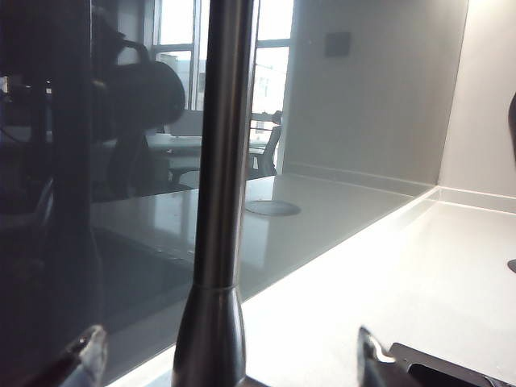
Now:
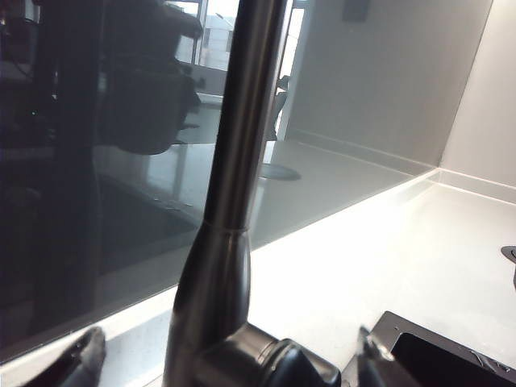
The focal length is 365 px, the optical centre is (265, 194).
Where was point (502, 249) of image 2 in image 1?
[509, 263]
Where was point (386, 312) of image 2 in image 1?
[395, 344]
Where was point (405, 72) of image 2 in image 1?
[388, 102]
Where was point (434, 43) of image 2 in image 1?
[413, 71]
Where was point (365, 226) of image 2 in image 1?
[368, 254]
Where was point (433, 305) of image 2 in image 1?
[443, 331]
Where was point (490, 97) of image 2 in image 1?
[478, 113]
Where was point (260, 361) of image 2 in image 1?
out of view
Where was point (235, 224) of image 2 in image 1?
[224, 282]
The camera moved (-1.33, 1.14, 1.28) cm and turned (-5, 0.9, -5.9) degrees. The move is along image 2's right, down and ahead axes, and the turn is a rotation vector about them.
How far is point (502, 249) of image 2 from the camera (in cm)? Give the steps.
Same point in image 1: (509, 263)
Lens distortion: small
Corrected for the turn = (509, 263) rotated by (5, -0.9, 5.9) degrees = (491, 254)
Shift in x = 491 - 502 = -11 px
Pixels from centre = 491 - 265 = 226 px
Depth = (focal length * move right - pixels from centre * move ahead) / shift = (365 * (-1.33) - 226 * 1.28) / (-11) = (-485.45 - 289.28) / (-11) = -774.73 / (-11) = 70.4 cm
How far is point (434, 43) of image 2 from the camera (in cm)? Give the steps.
Same point in image 1: (413, 71)
Lens distortion: small
Corrected for the turn = (413, 71) rotated by (5, -0.9, 5.9) degrees = (425, 52)
Shift in x = 425 - 434 = -9 px, too small to triangulate
Depth by eye: about 72.5 cm
